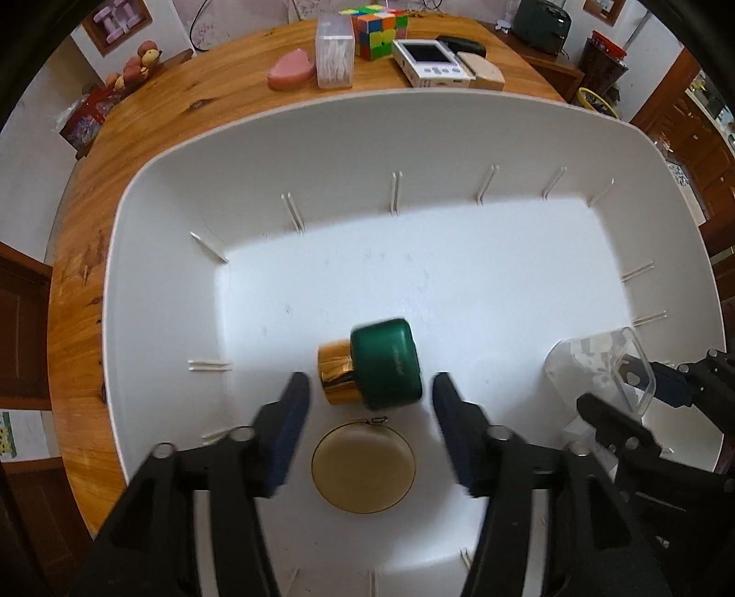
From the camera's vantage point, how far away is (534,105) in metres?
0.089

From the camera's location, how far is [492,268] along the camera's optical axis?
0.507ft

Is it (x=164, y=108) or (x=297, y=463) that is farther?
(x=164, y=108)

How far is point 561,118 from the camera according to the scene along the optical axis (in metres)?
0.094

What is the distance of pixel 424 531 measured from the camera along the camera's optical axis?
12.2 centimetres

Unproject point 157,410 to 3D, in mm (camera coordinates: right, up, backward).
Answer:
(-82, -40, -82)

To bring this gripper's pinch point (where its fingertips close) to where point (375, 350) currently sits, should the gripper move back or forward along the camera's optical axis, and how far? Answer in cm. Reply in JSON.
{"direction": "back", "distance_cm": 4.0}

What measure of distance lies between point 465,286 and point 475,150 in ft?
0.247

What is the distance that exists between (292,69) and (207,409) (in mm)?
278

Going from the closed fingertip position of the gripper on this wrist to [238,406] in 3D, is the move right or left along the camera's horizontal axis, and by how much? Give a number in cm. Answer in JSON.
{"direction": "left", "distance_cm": 7.2}

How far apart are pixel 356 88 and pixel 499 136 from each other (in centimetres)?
15.7

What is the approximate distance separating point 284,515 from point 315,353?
99 millimetres

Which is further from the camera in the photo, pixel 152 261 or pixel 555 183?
pixel 555 183

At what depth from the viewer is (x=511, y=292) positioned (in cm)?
15.1

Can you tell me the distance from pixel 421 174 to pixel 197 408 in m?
0.162

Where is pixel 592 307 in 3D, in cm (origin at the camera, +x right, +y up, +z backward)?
(15.4, 0.0, -14.9)

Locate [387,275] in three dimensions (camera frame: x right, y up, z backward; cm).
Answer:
(1.1, 1.7, -15.4)

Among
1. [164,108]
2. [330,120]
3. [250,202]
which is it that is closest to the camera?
[330,120]

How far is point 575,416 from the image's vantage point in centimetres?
13.4

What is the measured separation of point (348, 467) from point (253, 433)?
67 millimetres

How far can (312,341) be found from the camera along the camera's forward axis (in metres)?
0.147

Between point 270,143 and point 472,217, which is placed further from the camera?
point 472,217

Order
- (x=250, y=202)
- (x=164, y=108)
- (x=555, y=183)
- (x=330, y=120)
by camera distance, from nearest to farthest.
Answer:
(x=330, y=120) → (x=250, y=202) → (x=555, y=183) → (x=164, y=108)

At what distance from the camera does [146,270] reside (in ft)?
0.300

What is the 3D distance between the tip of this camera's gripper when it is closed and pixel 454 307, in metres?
0.062

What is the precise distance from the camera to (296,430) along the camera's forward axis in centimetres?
8.3

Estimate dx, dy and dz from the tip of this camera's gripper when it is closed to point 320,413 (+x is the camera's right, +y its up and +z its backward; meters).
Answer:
(-0.025, -0.021, -0.008)
